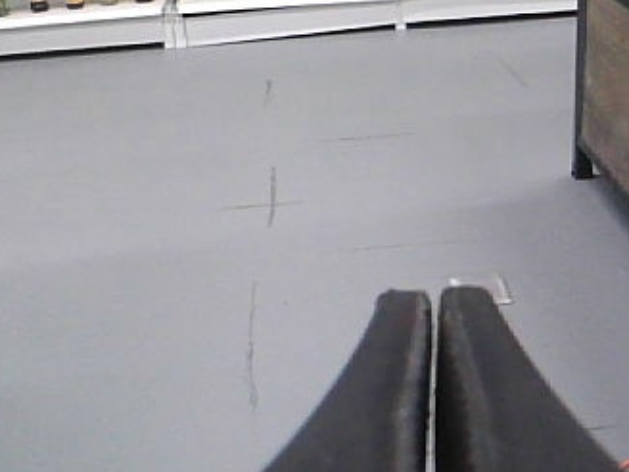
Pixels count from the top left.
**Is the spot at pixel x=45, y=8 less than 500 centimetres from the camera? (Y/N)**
Y

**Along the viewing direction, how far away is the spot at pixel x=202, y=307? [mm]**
2040 millimetres

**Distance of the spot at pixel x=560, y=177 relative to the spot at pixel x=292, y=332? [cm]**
91.4 centimetres

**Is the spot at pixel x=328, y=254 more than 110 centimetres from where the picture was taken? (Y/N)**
Y

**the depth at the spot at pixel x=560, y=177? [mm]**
2431 millimetres

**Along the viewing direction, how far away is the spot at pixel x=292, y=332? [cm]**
192.3 centimetres

